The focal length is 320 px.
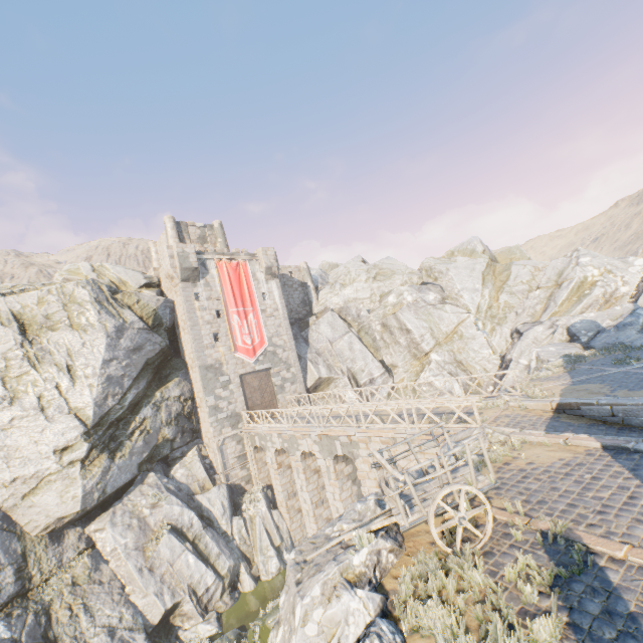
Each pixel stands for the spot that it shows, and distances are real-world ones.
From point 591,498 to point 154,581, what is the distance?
2029 cm

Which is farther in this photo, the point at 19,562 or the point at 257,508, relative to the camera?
the point at 257,508

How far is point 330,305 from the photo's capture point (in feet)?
118

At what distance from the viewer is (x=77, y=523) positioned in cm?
1783

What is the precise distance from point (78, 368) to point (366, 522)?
20.0m

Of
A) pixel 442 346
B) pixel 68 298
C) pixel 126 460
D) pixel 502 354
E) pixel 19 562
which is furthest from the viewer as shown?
pixel 442 346

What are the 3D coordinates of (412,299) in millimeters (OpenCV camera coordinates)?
(9510, -2259, 33625)

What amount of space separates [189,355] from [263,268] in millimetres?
9929

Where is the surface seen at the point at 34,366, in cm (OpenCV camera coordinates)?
(-1662, 259, 1862)

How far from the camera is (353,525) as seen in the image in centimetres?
696

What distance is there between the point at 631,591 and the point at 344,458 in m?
14.7

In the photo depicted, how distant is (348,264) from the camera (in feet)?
136

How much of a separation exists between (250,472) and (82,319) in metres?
15.7

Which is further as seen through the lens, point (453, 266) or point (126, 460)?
point (453, 266)

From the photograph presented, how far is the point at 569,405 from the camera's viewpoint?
11.9 m

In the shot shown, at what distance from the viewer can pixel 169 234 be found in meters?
29.7

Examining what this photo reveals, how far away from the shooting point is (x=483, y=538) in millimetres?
5832

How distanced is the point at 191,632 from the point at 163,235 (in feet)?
101

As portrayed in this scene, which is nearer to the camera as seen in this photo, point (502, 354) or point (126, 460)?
point (126, 460)

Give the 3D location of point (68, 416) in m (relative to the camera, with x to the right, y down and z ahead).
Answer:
(-14.05, 5.28, 17.88)

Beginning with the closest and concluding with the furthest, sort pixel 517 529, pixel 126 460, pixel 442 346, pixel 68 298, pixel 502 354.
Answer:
pixel 517 529 < pixel 126 460 < pixel 68 298 < pixel 502 354 < pixel 442 346

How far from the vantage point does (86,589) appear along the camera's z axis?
624 inches

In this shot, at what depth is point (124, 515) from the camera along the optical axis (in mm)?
18297
